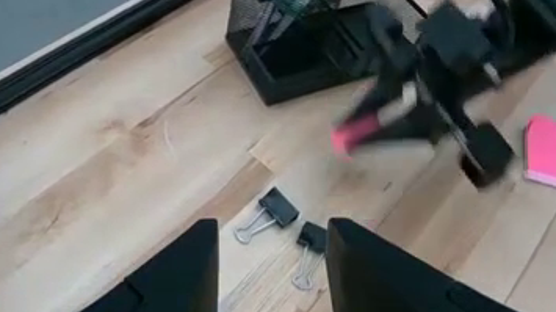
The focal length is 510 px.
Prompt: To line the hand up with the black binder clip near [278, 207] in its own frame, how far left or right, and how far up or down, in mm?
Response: 31 millimeters right / 144 millimeters down

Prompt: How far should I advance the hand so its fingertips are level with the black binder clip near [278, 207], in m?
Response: 0.315 meters

